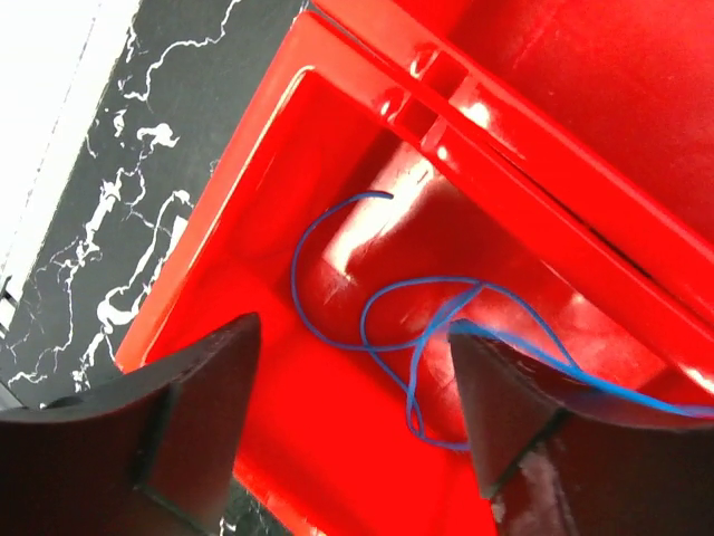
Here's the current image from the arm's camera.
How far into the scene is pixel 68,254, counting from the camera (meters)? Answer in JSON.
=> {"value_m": 0.25}
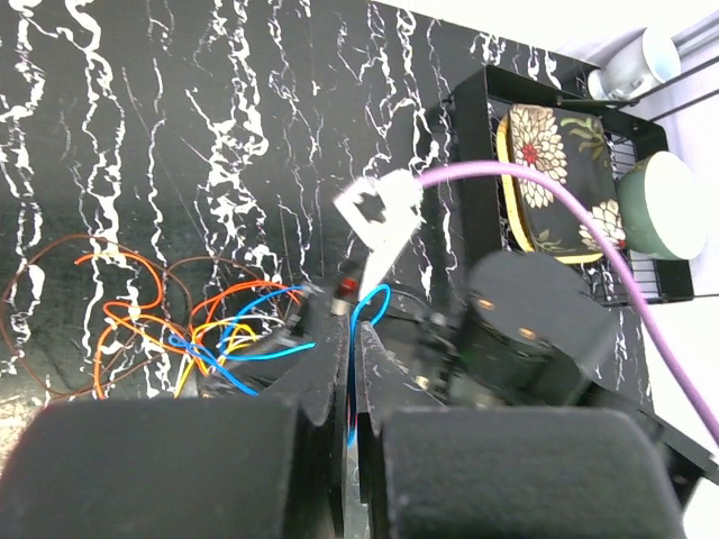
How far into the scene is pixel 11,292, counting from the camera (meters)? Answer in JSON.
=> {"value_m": 0.34}
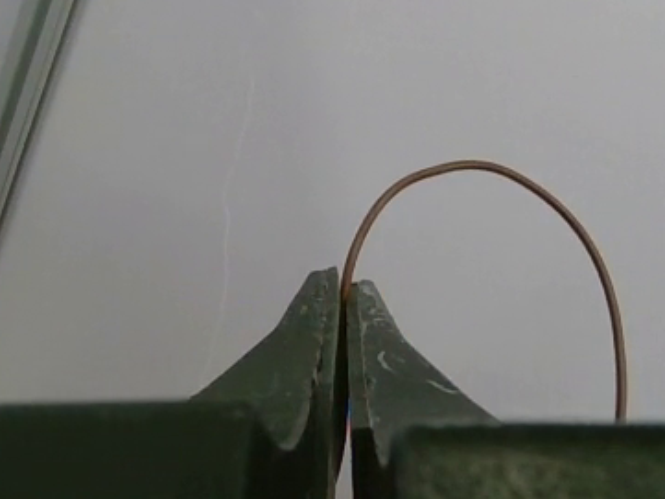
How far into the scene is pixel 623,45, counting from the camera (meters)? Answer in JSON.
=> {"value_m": 0.48}
